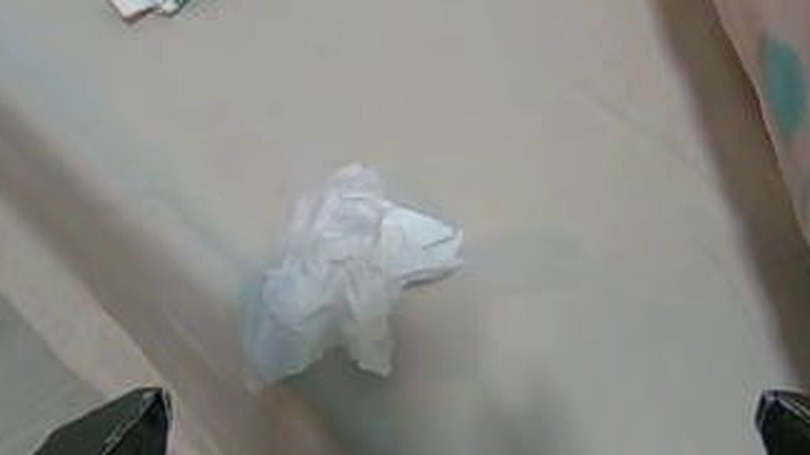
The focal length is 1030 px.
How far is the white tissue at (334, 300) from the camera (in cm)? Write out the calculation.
True size ≈ 6.2 cm
Endpoints: (284, 375), (398, 205)
Apparent size = √((398 - 284)² + (375 - 205)²) = 205 px
Depth = focal length × true size / apparent size = 1030 × 6.2 / 205 = 31.2 cm
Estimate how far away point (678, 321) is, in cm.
32.2
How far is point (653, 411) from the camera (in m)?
0.312
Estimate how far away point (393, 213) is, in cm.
31.0
